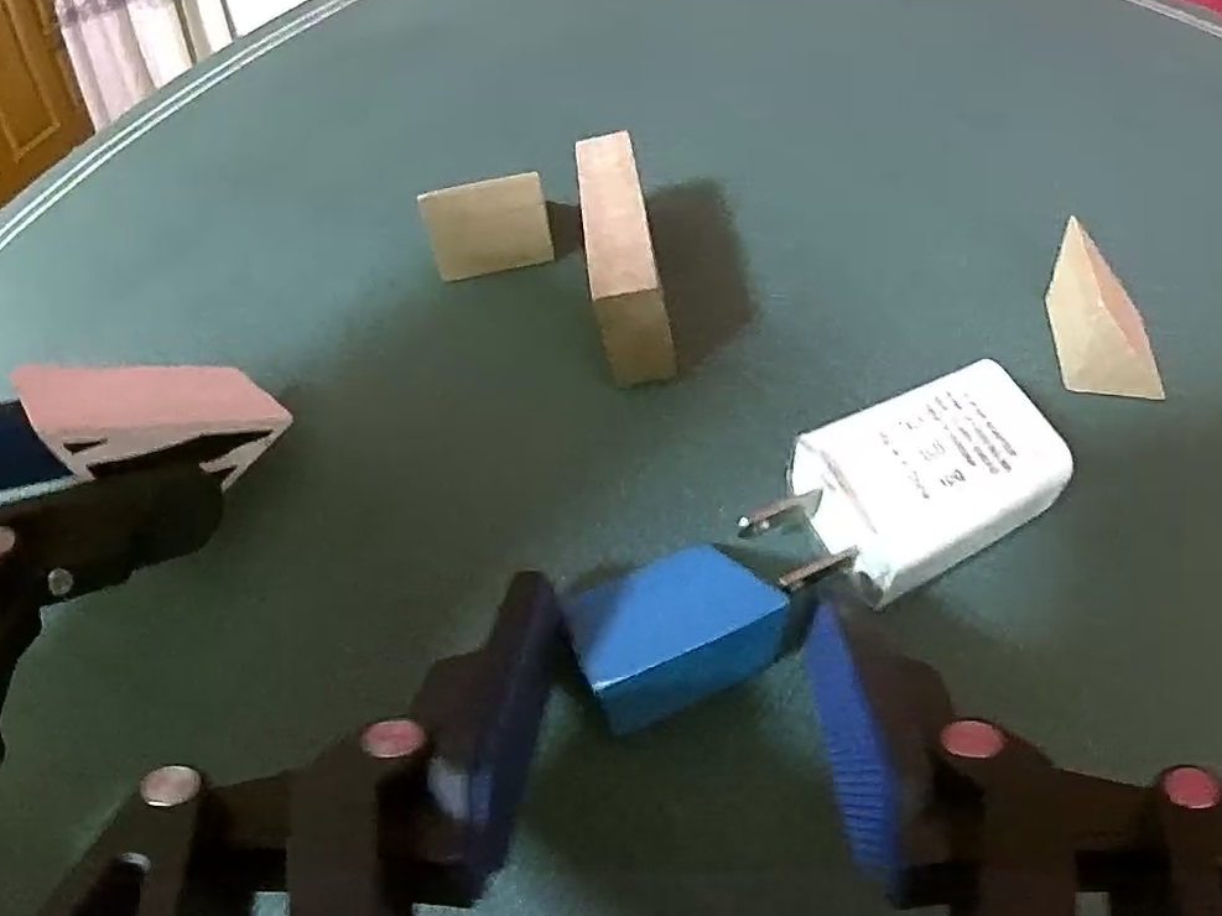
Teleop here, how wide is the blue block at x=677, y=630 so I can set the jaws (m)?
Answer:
0.030 metres
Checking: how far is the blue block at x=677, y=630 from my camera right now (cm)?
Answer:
It's 10.7 centimetres away.
